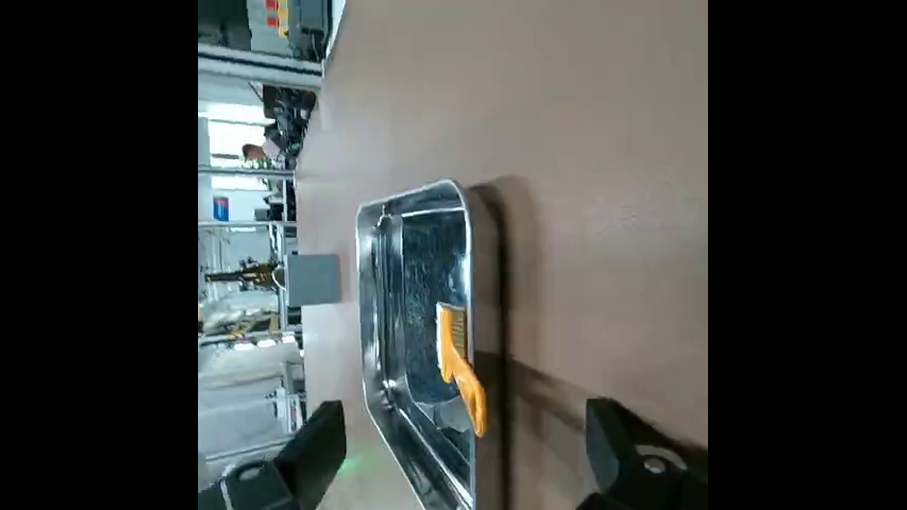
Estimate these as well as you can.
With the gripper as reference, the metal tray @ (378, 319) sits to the left.
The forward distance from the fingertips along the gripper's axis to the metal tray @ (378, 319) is 10 in.
